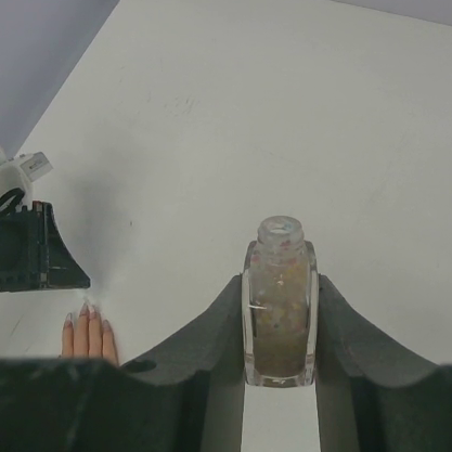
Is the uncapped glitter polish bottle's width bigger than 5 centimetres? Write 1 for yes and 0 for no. 0
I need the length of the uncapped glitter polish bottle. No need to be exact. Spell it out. Five centimetres.
